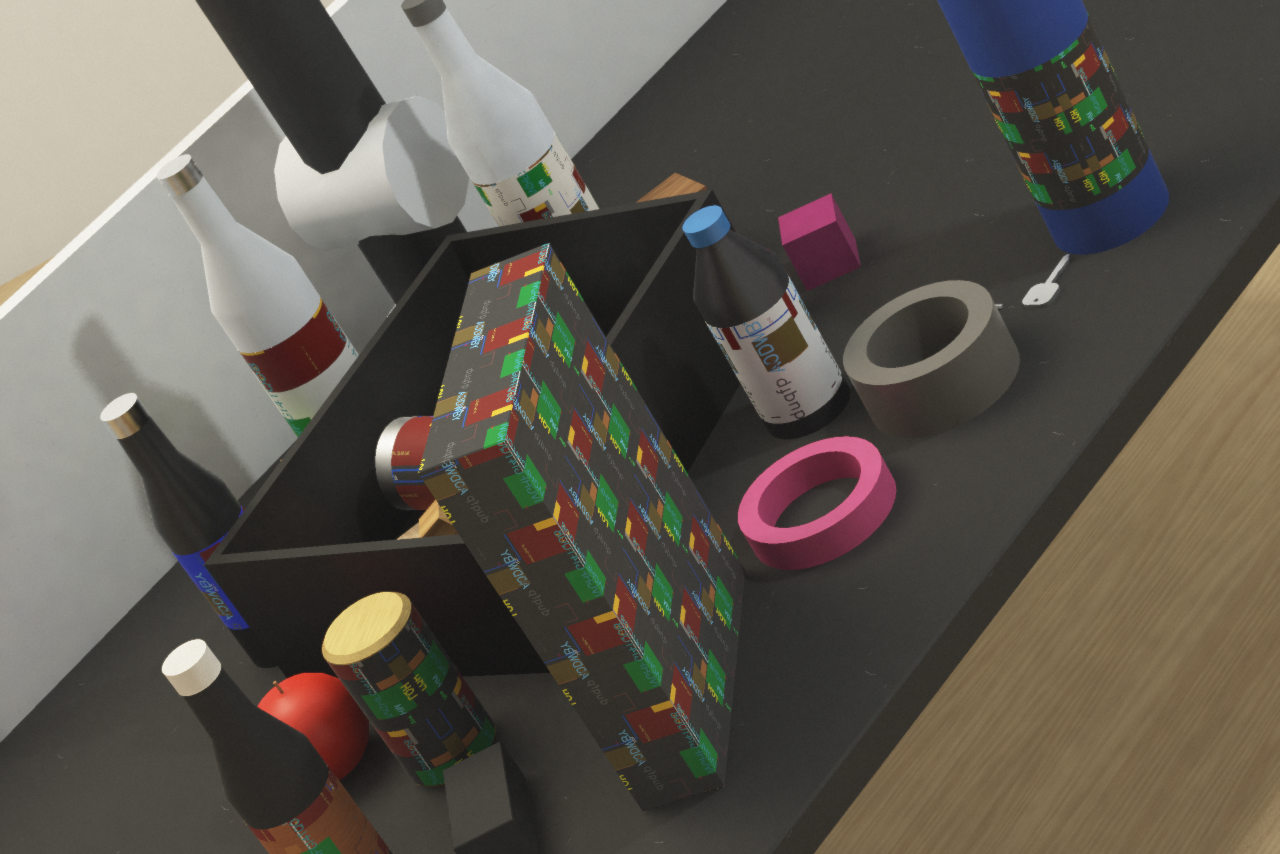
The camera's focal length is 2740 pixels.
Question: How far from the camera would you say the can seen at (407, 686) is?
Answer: 1.75 m, roughly.

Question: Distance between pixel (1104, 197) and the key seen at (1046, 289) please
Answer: I'd say 0.08 m.

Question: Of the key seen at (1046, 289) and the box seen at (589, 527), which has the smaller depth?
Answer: The nearer one is the box.

